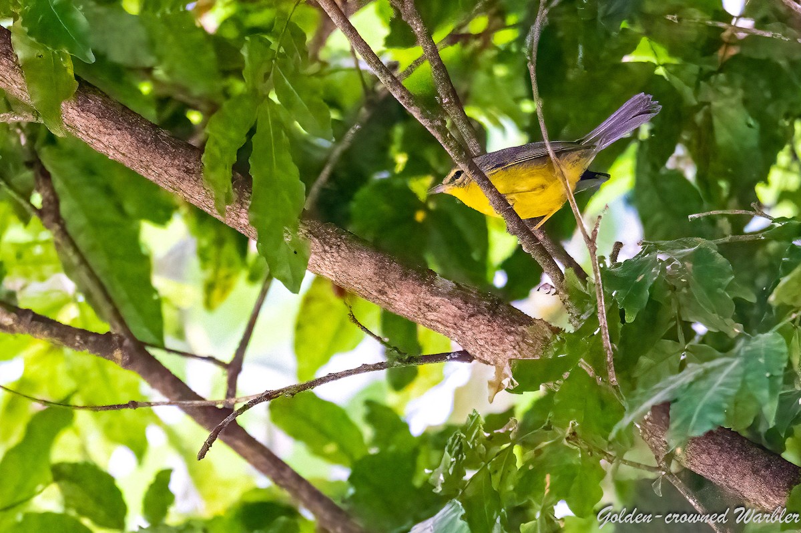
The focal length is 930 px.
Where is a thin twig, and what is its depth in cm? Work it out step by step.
Location: (323, 381)
Edges: (200, 449), (467, 352)
Span in the image = √((467 - 200)² + (449 - 352)²) = 284 px
Physical span ≈ 13.1 cm
Depth = focal length · physical span / span in the image = 930 · 13.1 / 284 = 42.9 cm
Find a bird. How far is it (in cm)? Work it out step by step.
Location: (537, 167)
Edges: (432, 192), (661, 107)
Span in the image = √((661 - 432)² + (192 - 107)²) = 244 px
Physical span ≈ 13.8 cm
Depth = focal length · physical span / span in the image = 930 · 13.8 / 244 = 52.6 cm
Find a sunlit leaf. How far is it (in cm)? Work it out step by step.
Location: (278, 200)
Edges: (265, 101), (291, 290)
Span in the image = √((291 - 265)² + (290 - 101)²) = 191 px
Physical span ≈ 8.3 cm
Depth = focal length · physical span / span in the image = 930 · 8.3 / 191 = 40.4 cm
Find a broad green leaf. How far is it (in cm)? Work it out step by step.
Location: (105, 236)
Edges: (59, 143), (159, 344)
Span in the image = √((159 - 59)² + (344 - 143)²) = 225 px
Physical span ≈ 12.7 cm
Depth = focal length · physical span / span in the image = 930 · 12.7 / 225 = 52.5 cm
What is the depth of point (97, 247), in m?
0.53
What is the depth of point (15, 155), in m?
0.53
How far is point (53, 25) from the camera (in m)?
0.38
